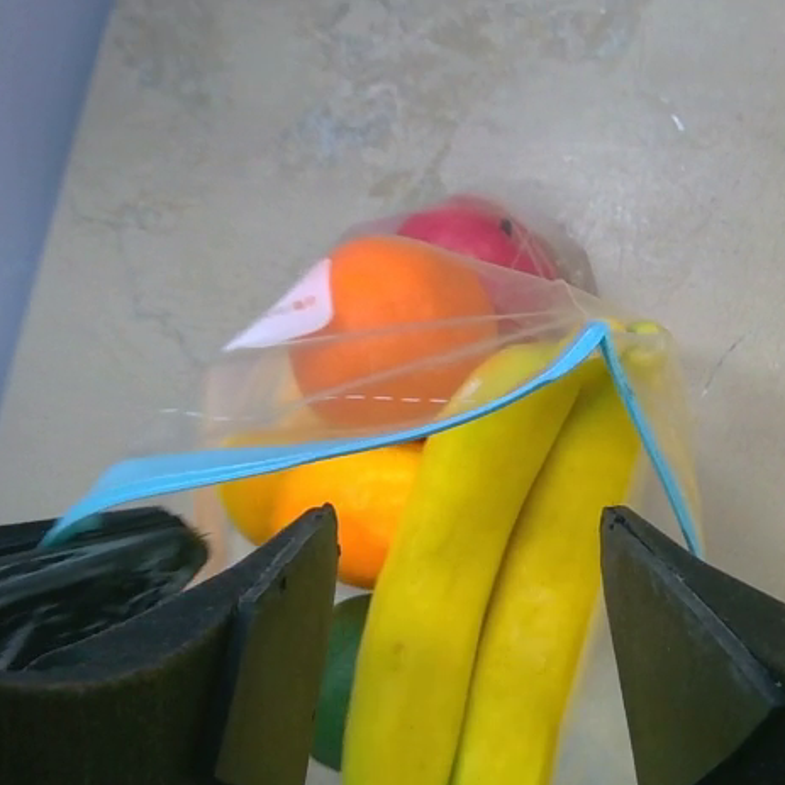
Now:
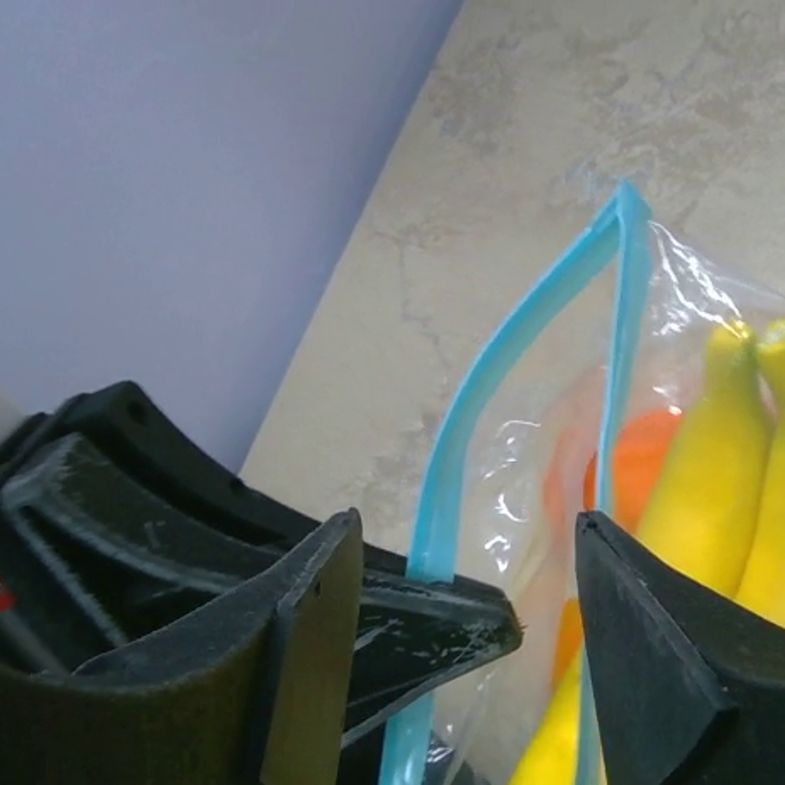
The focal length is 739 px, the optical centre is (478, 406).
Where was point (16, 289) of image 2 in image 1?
out of view
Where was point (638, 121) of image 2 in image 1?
[369, 56]
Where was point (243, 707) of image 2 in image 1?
on the gripper
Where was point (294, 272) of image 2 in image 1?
out of view
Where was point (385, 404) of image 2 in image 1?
[134, 423]
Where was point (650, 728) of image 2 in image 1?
on the gripper
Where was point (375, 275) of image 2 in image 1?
[91, 269]
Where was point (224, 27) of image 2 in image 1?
out of view
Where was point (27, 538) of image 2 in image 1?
moved
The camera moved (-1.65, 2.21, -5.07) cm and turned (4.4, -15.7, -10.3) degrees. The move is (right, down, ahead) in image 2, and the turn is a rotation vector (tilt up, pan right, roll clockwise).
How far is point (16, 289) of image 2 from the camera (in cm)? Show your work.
In image 1: out of view, so can't triangulate
Depth by eye ≈ 50.3 cm
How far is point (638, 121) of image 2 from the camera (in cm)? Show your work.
In image 1: (369, 56)
Lens distortion: small
With the camera's turn undone = (369, 56) rotated by (-4.4, 15.7, 10.3) degrees = (630, 125)
Shift in x = 630 − 638 = -8 px, too small to triangulate
Depth by eye ≈ 48.1 cm
